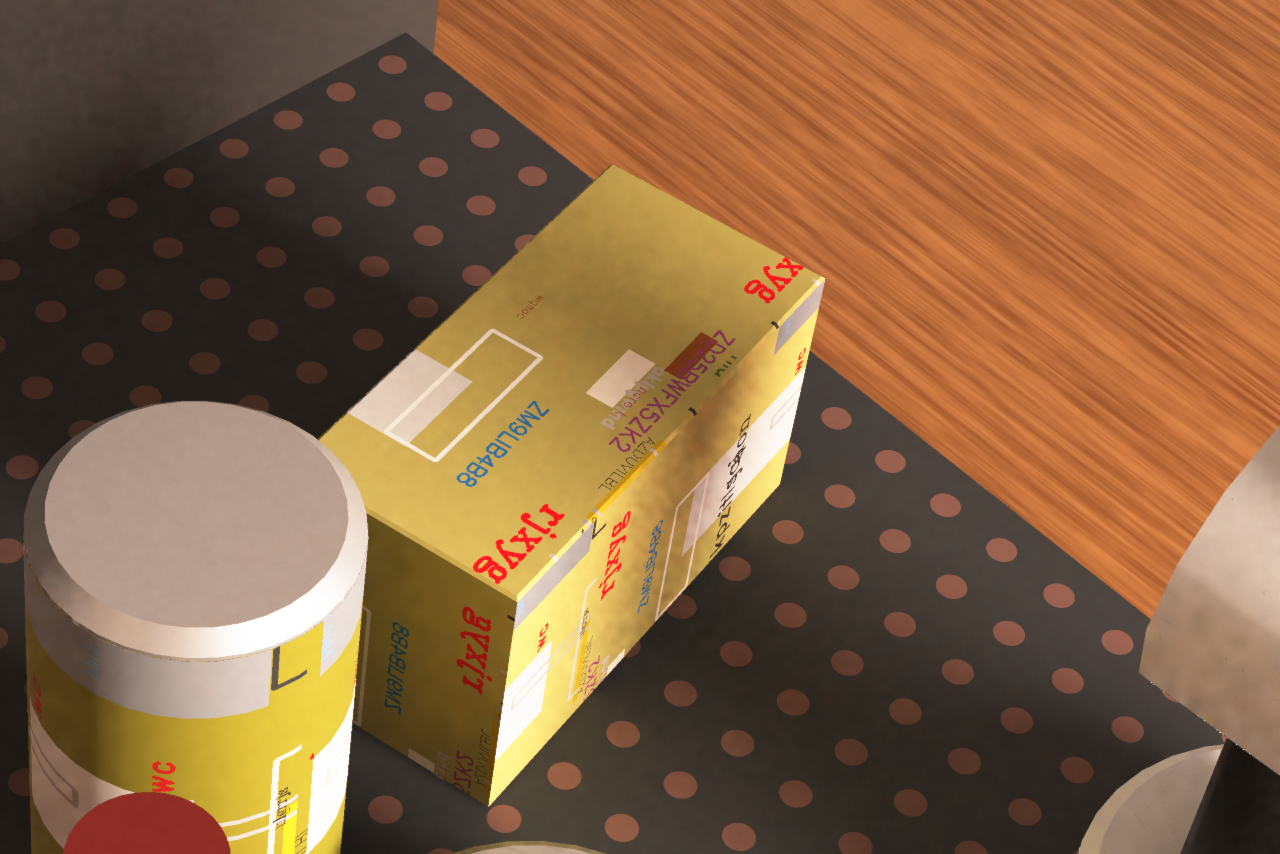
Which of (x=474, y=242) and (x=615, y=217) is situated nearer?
(x=615, y=217)

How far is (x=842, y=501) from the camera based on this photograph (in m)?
0.827

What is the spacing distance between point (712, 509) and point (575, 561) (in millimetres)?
77

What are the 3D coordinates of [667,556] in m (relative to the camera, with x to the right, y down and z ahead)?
(0.006, 0.030, 0.775)

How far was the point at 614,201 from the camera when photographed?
0.784m

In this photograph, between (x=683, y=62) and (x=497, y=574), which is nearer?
(x=497, y=574)

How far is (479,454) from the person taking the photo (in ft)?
2.373

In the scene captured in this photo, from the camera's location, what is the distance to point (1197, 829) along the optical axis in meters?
0.697

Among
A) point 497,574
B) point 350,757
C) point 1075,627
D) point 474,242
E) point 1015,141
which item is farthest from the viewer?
point 1015,141

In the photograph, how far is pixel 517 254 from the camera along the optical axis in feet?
2.518

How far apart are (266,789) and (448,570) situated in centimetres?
7.1

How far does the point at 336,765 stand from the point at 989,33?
1487 millimetres

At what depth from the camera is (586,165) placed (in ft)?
6.473

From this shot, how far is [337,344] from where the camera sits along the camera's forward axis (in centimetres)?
84.3

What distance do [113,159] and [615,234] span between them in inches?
6.37

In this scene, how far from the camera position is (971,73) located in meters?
2.073

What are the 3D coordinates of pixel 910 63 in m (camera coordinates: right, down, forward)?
(0.169, -0.227, 2.072)

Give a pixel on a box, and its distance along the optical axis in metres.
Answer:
(564,469), 0.723 metres
